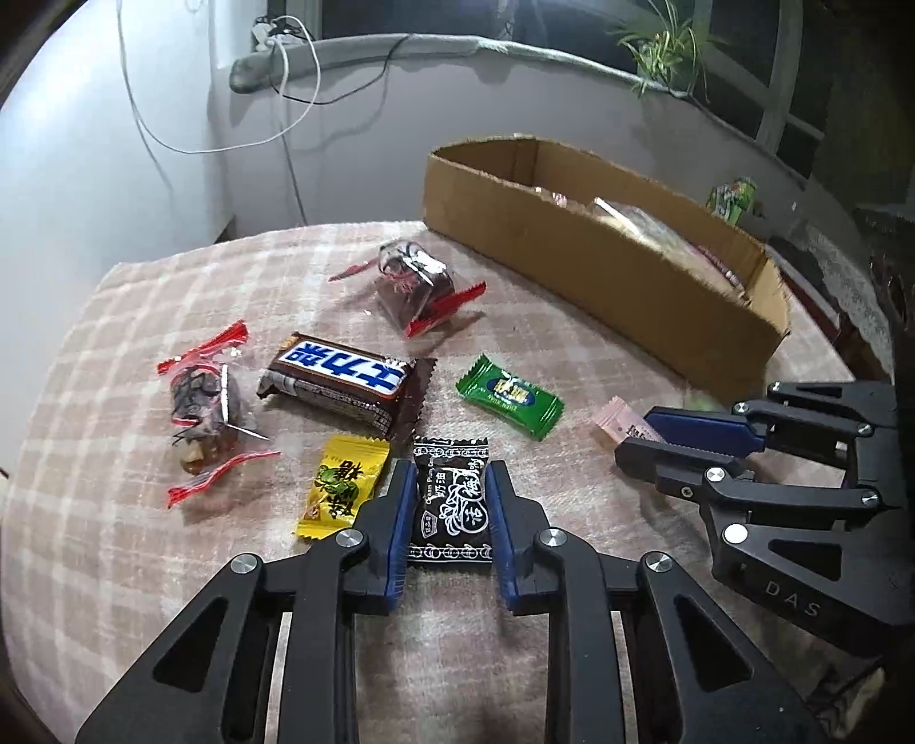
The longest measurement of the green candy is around 5 centimeters.
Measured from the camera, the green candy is 15 centimeters away.
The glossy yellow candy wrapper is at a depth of 13 centimeters.
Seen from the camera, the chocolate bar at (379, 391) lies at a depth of 13 centimeters.
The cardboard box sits 14 centimeters from the camera.
